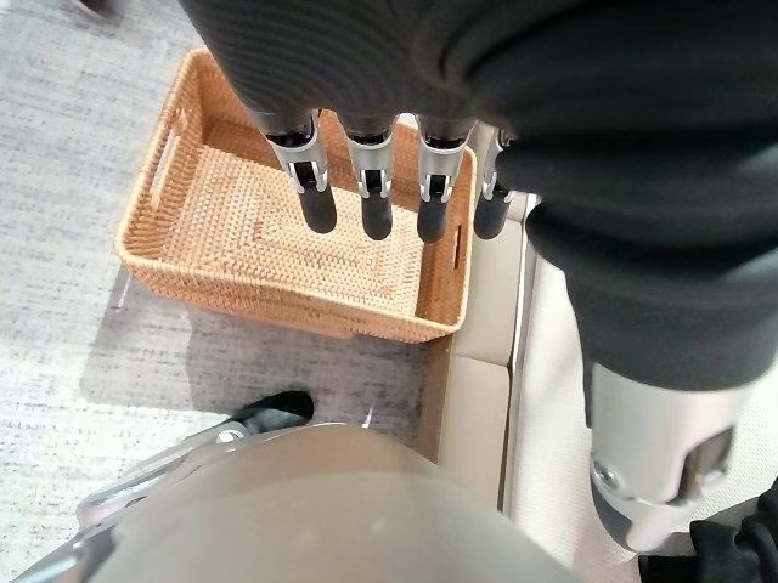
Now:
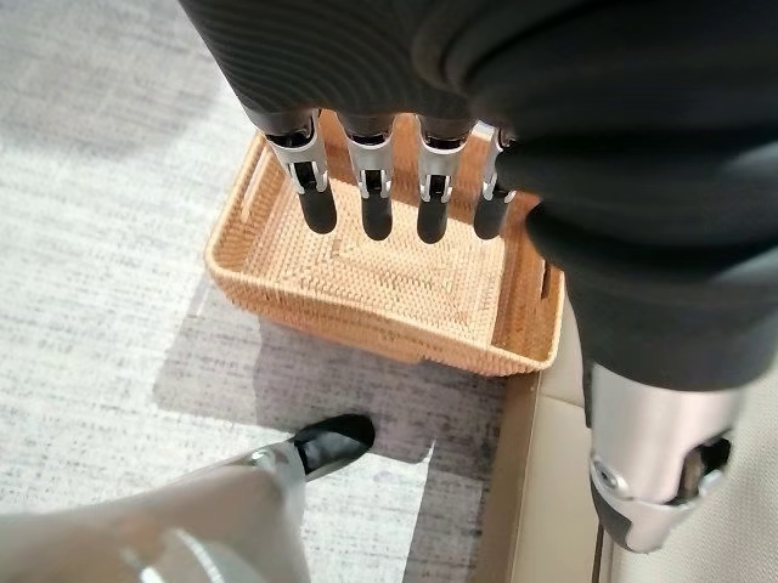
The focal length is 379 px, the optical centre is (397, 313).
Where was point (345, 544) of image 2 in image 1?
hidden
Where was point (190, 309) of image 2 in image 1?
[111, 300]
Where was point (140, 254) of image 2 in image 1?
[51, 247]
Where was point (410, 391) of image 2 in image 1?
[346, 365]
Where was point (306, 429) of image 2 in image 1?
[245, 409]
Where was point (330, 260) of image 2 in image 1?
[252, 243]
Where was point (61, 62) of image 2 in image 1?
out of view
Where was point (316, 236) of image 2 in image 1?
[237, 219]
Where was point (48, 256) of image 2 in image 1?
out of view
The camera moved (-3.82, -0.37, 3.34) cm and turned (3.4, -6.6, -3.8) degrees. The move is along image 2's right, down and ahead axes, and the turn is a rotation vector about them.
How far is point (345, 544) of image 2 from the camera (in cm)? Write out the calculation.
In image 1: hidden, so can't triangulate
Depth by eye ≈ 51.9 cm
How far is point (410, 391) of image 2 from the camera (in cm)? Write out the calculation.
In image 1: (346, 365)
Lens distortion: small
With the camera's turn undone = (346, 365) rotated by (-3.4, 6.6, 3.8) degrees = (386, 385)
Parallax in x = 386 − 410 = -24 px
Pixels from centre = 386 − 397 = -11 px
Depth = (focal length × move right − pixels from centre × move ahead) ÷ parallax = (379 × (-3.82) − (-11) × 3.34) ÷ (-24) = (-1447.78 − (-36.74)) ÷ (-24) = -1411.04 ÷ (-24) = 58.8 cm
